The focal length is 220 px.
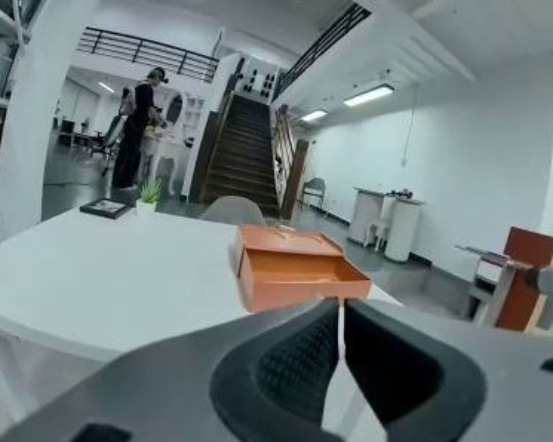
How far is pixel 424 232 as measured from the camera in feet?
7.876

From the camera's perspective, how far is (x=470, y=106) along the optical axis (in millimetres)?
1753

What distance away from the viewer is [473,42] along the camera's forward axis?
128.6 cm

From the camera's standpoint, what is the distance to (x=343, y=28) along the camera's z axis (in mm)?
2797

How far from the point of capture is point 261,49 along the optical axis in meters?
6.817

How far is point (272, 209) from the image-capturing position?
147.22 inches

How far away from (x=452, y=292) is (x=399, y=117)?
268.7cm

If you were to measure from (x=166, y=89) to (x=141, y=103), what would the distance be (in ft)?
12.412

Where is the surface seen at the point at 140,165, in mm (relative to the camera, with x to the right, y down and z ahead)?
(-2199, -807, 3431)

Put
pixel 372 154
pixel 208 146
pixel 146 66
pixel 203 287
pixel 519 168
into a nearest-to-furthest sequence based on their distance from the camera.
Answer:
pixel 203 287 < pixel 519 168 < pixel 208 146 < pixel 372 154 < pixel 146 66

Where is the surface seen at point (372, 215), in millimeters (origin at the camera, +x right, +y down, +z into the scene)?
(1297, -50, 2857)

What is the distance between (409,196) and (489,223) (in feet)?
3.214

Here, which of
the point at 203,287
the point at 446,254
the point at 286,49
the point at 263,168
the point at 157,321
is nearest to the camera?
the point at 157,321

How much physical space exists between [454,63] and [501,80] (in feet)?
1.998

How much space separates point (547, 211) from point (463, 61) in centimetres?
189.2

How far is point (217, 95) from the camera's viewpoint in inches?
125.33

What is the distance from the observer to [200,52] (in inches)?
237.13

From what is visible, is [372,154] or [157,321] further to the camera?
[372,154]

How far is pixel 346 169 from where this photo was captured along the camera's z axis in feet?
13.956

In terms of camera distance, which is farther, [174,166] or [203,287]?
[174,166]

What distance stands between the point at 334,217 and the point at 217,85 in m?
3.217

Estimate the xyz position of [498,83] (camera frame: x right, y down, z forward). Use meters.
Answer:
(2.371, -1.492, 1.378)

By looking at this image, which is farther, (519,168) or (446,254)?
(446,254)
